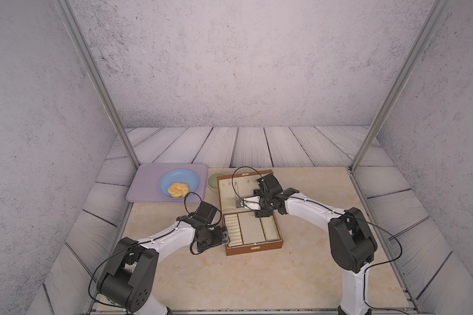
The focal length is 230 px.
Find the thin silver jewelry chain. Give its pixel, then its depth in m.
(188, 262), 0.903 m
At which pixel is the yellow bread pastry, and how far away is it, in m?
(177, 189), 1.096 m
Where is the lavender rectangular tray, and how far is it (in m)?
(150, 174), 1.208 m
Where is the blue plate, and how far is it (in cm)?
(176, 175), 119.0 cm
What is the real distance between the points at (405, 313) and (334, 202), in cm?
51.0
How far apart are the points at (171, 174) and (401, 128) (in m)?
1.055
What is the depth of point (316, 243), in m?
0.946
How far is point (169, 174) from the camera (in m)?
1.187
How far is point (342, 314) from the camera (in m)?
0.665
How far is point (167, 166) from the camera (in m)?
1.239
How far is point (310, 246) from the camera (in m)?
0.946
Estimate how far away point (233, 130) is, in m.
1.091
